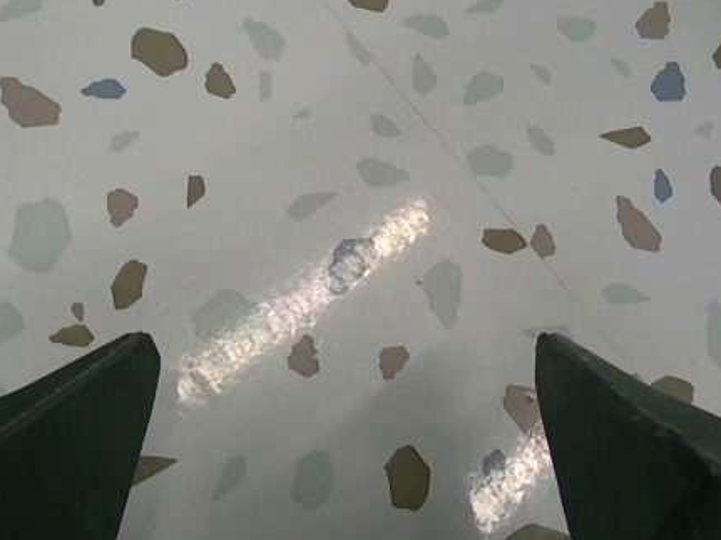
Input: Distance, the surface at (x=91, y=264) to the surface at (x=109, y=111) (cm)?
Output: around 4.7 centimetres
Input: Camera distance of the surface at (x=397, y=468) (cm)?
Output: around 17.4 centimetres
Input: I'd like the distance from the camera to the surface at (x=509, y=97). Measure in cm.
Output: around 21.3 centimetres
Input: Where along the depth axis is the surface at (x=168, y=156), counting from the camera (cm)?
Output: around 18.9 centimetres
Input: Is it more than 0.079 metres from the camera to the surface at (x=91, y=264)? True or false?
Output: true
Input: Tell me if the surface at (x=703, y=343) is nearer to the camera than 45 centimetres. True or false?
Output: true
